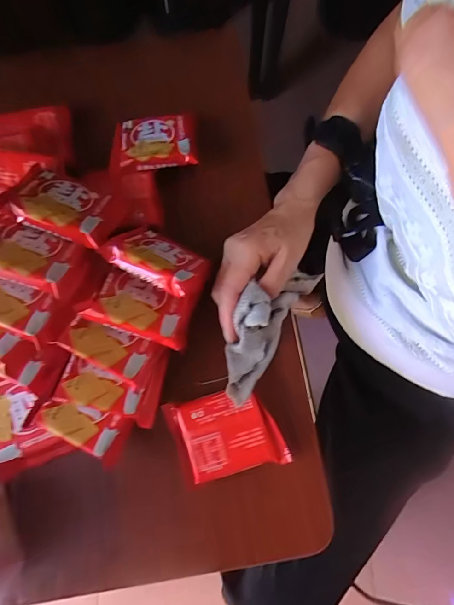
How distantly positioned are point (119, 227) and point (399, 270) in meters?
0.273

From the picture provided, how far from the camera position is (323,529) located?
32.7 centimetres

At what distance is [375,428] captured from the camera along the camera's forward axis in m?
0.425

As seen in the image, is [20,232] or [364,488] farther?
[364,488]

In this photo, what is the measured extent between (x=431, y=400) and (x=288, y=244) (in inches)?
10.43

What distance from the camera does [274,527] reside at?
0.329m

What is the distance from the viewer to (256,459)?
320 millimetres

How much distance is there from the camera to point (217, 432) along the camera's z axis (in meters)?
0.324

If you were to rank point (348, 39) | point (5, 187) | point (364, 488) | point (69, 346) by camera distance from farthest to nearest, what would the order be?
1. point (348, 39)
2. point (364, 488)
3. point (5, 187)
4. point (69, 346)

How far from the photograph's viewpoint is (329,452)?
425 mm

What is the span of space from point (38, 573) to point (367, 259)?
1.383 feet

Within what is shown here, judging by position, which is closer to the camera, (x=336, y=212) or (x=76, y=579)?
(x=76, y=579)

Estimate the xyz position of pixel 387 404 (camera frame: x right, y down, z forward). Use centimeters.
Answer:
(19.4, 12.4, 43.1)

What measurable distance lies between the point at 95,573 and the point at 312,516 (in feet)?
0.656

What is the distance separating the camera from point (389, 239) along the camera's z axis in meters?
0.347

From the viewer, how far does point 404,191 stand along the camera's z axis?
265 millimetres

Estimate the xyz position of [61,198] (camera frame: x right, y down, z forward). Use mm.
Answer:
(-150, -94, 324)

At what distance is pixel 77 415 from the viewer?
12.35 inches

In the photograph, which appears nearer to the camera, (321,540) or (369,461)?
(321,540)

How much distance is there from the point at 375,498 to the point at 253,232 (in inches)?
13.20

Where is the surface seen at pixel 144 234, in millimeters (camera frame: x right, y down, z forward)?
(-79, -66, 345)

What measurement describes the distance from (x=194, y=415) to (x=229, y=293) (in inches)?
4.60

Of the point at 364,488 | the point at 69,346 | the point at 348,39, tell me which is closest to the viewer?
the point at 69,346
